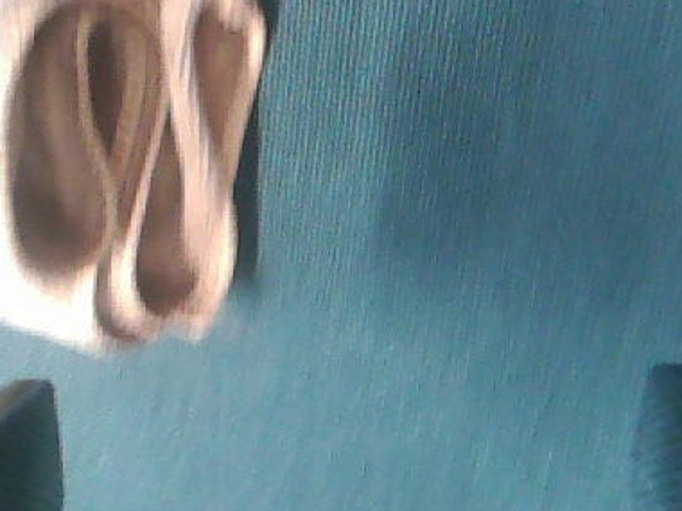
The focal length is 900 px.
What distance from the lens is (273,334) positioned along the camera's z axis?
0.201 metres

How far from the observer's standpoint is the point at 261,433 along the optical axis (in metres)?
0.210

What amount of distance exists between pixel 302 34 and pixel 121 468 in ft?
0.406

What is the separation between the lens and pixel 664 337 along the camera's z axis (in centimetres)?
16.4

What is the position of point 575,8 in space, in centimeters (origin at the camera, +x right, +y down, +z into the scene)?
(4.0, -4.2, 15.2)

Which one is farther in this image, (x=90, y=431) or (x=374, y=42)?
(x=90, y=431)

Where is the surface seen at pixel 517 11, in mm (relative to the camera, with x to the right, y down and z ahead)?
(31, -43, 157)

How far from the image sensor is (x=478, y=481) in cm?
18.9

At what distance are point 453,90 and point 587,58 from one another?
0.025 meters

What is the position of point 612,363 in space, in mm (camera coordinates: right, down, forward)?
(51, 20, 169)

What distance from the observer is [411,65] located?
0.168 m

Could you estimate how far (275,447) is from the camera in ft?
0.689

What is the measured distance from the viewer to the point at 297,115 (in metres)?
0.181

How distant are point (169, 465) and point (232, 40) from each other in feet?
0.359

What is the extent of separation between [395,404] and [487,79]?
7.2 cm

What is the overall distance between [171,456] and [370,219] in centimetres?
8.6

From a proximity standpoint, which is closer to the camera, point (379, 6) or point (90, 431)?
point (379, 6)

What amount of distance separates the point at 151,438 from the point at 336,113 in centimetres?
9.9

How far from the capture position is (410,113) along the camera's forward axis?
171mm

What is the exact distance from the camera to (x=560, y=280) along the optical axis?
0.168m
